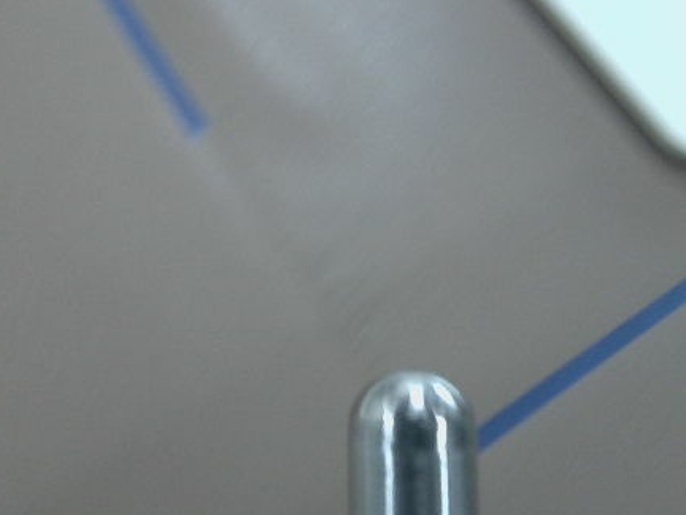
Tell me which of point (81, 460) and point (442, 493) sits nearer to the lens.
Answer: Point (442, 493).
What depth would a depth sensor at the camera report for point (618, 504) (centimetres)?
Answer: 38.1 cm.
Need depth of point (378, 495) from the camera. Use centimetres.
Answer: 12.5 cm.
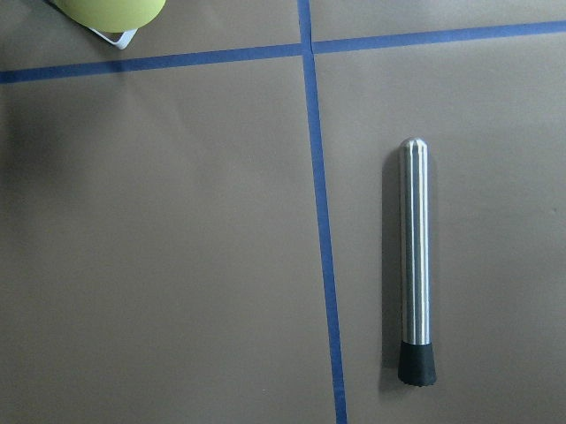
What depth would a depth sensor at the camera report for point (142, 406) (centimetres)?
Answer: 36.4 cm.
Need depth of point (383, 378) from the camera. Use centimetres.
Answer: 37.1 cm.
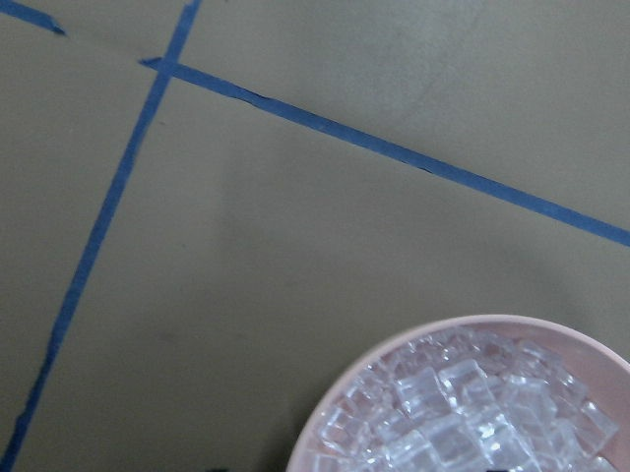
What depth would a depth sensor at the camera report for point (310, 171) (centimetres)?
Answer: 31.3 cm.
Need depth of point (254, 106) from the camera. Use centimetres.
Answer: 31.4 cm.
